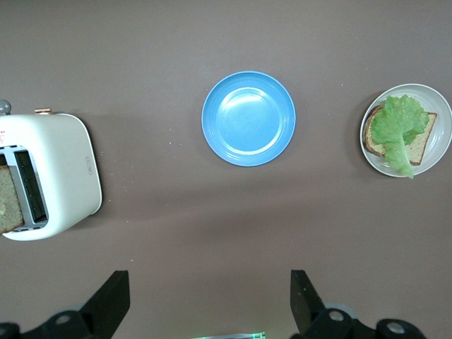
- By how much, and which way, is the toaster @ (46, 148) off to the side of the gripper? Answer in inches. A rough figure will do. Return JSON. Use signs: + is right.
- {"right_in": -12}
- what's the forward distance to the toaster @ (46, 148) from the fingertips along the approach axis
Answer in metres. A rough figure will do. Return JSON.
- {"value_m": 0.31}
